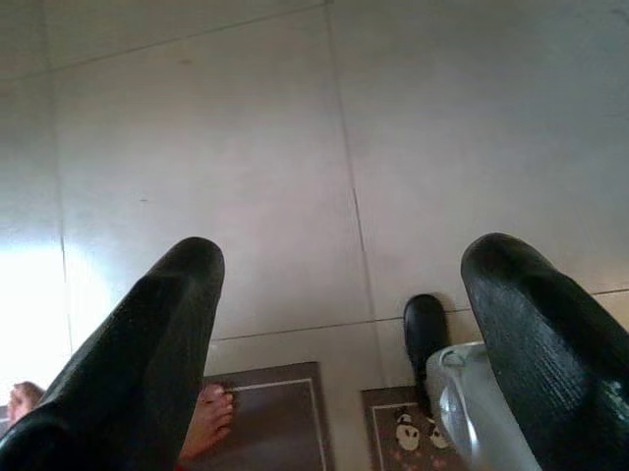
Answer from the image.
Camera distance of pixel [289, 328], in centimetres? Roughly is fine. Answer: I'd say 67 centimetres.
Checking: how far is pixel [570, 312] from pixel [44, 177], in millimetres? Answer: Roughly 906 millimetres.
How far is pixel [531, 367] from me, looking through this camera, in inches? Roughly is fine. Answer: 3 inches.
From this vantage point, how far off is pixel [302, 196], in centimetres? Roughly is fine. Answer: Estimated at 68 centimetres.
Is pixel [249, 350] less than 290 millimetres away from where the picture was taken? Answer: Nope
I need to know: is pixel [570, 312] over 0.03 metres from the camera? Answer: Yep
